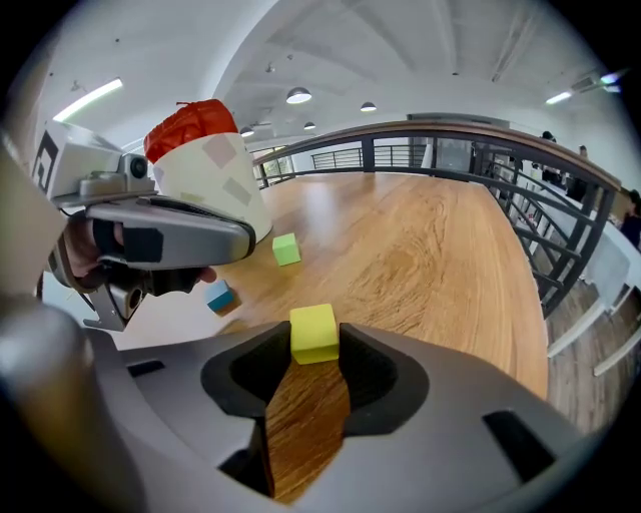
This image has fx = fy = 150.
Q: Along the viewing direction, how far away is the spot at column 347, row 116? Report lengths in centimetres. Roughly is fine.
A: 493 cm
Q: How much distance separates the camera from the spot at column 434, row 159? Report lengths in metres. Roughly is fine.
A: 3.99 m
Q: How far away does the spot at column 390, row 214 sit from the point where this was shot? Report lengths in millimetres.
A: 273 mm
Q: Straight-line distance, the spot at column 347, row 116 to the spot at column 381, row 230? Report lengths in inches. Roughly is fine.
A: 288 in
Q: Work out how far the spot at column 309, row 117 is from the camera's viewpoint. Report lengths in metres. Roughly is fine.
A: 5.33 m
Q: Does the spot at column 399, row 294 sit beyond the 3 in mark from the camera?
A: Yep
